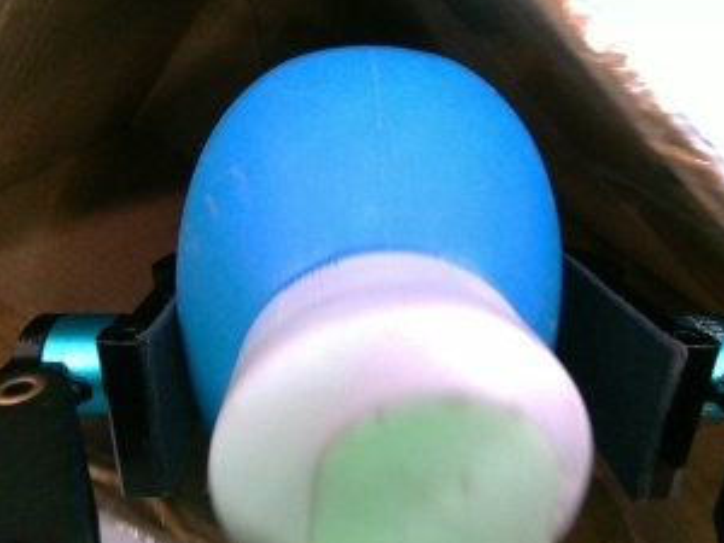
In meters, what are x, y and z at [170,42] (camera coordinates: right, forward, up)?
(-0.069, 0.185, 0.083)

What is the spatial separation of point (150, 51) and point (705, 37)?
0.216 metres

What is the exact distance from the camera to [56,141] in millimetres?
131

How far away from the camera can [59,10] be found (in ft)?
0.280

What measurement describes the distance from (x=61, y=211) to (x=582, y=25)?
0.400 feet

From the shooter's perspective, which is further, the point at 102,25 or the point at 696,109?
the point at 696,109

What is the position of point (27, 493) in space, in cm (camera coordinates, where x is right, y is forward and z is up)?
(-3.5, 5.3, -2.3)

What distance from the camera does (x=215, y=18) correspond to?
19.9cm

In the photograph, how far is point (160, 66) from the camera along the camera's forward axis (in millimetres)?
195

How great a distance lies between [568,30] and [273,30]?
0.170 metres

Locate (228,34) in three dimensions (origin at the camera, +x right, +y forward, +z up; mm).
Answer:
(-53, 202, 93)

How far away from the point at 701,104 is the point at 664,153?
20.4cm

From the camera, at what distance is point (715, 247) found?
3.10 inches

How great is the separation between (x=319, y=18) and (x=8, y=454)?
190 millimetres

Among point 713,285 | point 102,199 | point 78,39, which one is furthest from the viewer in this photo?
point 102,199

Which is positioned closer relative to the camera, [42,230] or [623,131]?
[623,131]

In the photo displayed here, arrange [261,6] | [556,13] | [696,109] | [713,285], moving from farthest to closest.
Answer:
[696,109] > [261,6] > [713,285] > [556,13]

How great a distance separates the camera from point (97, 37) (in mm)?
112

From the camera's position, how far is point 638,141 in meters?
0.068

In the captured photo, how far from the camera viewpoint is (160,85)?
0.206 meters

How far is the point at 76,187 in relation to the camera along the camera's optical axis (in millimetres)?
140

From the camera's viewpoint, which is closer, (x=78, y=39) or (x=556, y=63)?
(x=556, y=63)

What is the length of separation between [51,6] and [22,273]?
5.2cm
